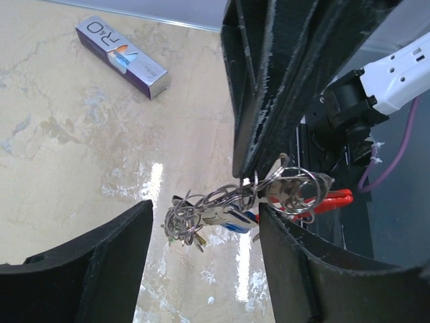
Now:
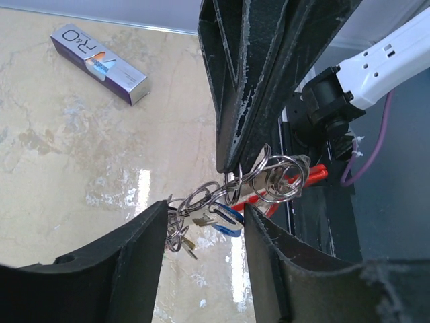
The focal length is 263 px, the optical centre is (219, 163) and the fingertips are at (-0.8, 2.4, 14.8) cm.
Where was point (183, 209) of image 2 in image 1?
[199, 206]
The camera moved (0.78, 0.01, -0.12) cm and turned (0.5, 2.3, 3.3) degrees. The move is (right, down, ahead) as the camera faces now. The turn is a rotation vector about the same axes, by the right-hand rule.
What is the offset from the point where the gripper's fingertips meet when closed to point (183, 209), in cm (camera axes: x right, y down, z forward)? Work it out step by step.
In image 1: (199, 206)
Lens distortion: small
With the camera's turn undone = (199, 206) rotated by (-0.5, -2.3, -3.3) degrees = (191, 210)
Shift in x = 191 − 183 = 8 px, too small to triangulate
Estimated depth ≈ 14.9 cm
Right of the camera = (x − centre x) × depth / focal length = (183 − 219) × 14.9 / 263 = -2.0 cm
Down from the camera = (y − centre y) × depth / focal length = (209 − 163) × 14.9 / 263 = 2.6 cm
Offset = (right, down, depth) − fingertips = (-2.0, 2.6, 14.9) − (-0.8, 2.4, 14.8) = (-1.2, 0.2, 0.1) cm
Between the fingers? yes
